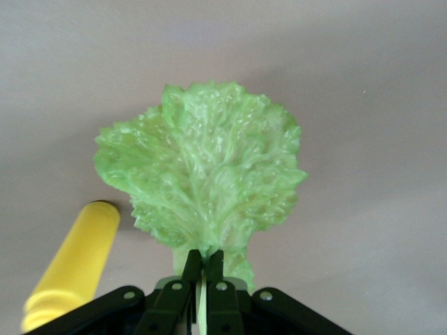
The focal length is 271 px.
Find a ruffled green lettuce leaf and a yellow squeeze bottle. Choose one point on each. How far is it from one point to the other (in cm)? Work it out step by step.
Ruffled green lettuce leaf: pixel (206, 175), depth ≈ 15.8 cm
Yellow squeeze bottle: pixel (73, 269), depth ≈ 23.9 cm
Offset in the image plane ≈ 15.1 cm
Depth offset = 23.9 - 15.8 = 8.1 cm
Total distance = sqrt(offset in the image plane^2 + depth offset^2) = sqrt(15.1^2 + 8.1^2) = 17.1 cm
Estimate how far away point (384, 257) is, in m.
0.46
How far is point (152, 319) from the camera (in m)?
0.09
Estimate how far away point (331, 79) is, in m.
0.30
